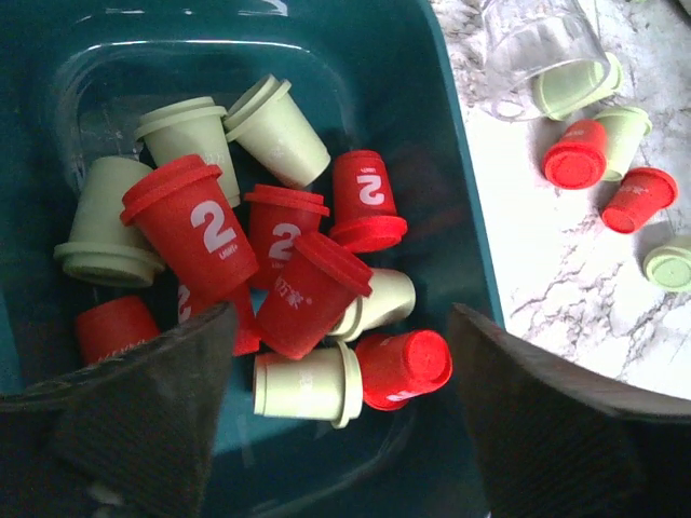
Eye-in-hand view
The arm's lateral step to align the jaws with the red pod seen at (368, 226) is 16 mm right.
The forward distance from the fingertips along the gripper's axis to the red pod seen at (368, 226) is 48 mm.
